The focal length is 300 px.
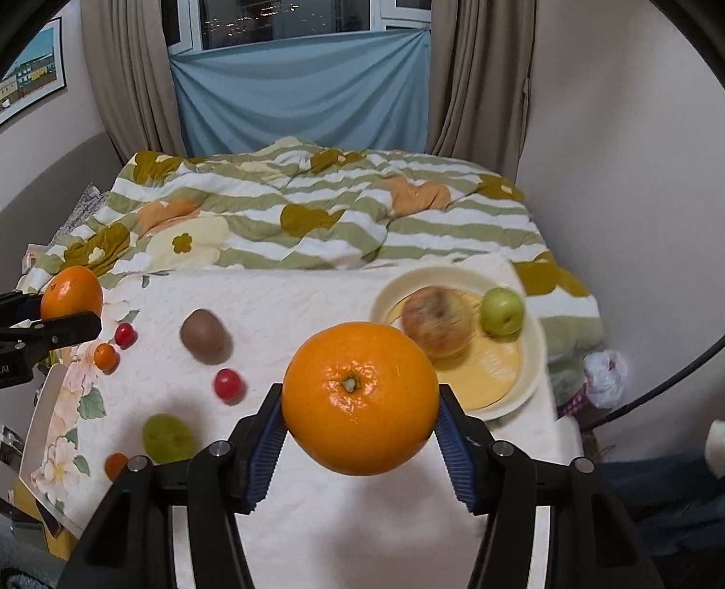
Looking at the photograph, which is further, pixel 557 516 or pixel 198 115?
pixel 198 115

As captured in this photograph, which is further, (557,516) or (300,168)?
(300,168)

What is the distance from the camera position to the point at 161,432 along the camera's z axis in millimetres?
196

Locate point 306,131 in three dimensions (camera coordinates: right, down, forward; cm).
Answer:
(-28.9, -86.1, 136.2)

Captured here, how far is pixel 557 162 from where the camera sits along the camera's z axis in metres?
0.843

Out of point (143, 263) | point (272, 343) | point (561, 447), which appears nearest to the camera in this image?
point (561, 447)

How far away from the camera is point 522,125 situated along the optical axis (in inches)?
40.09

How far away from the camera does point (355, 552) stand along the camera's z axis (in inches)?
6.80

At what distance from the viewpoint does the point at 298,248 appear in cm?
65.1

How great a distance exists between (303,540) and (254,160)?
1.268m

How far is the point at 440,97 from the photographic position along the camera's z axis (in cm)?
109.3

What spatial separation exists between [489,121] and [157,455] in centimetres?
156.4

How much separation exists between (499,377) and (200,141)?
178.7 centimetres

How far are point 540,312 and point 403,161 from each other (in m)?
0.865

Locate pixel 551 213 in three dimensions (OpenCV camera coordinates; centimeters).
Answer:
(72.4, -32.5, 93.7)

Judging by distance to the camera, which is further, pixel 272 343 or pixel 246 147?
pixel 246 147

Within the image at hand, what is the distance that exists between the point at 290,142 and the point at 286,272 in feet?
3.425

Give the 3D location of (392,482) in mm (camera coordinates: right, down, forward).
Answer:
(27, 163, 219)

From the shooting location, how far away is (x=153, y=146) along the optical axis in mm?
1130

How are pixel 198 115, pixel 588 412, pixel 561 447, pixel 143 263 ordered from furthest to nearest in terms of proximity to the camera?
pixel 198 115 > pixel 143 263 > pixel 588 412 > pixel 561 447

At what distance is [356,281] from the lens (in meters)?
0.389

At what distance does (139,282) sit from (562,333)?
2.531 feet

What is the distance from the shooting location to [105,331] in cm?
32.5
